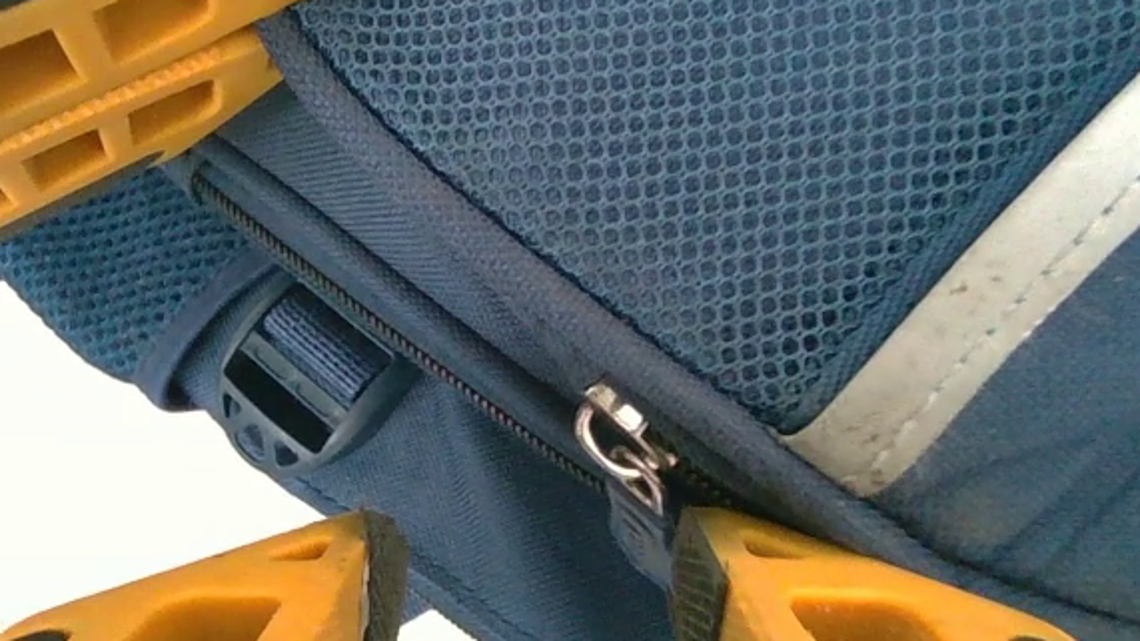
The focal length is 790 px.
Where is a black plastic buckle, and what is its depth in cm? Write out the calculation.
Location: (294, 410)
Endpoints: (232, 343), (366, 438)
Apparent size = sqrt((366 - 232)**2 + (438 - 343)**2) = 164 px
True size ~ 2.4 cm
Distance from the camera = focal length * true size / apparent size = 790 * 2.4 / 164 = 11.6 cm
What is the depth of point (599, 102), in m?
0.08
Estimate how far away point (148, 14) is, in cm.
7.0
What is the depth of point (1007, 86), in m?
0.07
